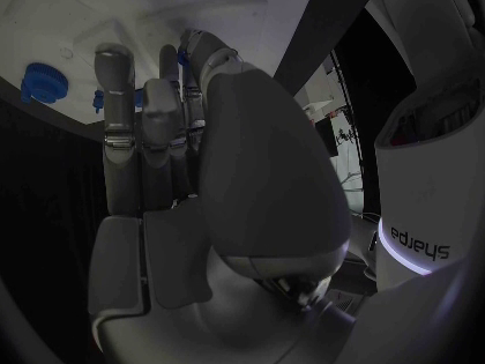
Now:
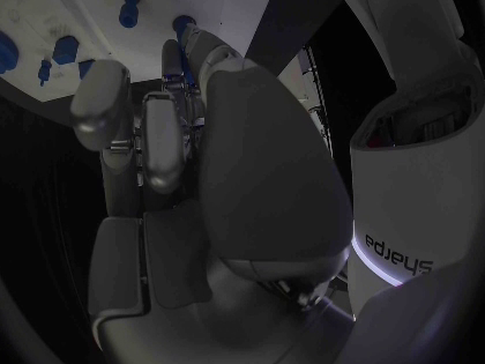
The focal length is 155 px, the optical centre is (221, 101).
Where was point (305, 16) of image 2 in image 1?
[327, 34]
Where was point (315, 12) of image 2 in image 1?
[336, 28]
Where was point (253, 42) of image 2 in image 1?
[284, 61]
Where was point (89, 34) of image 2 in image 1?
[144, 68]
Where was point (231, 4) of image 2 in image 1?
[267, 35]
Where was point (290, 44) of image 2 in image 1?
[315, 58]
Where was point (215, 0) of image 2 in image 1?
[254, 35]
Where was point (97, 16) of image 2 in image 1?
[153, 54]
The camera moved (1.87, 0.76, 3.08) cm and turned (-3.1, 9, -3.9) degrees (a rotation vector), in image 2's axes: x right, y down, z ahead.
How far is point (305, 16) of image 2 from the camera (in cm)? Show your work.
In image 1: (327, 34)
Lens distortion: too large to triangulate
Depth by eye ≈ 16.1 cm
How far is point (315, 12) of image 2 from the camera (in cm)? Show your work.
In image 1: (336, 28)
Lens distortion: too large to triangulate
Depth by eye ≈ 15.5 cm
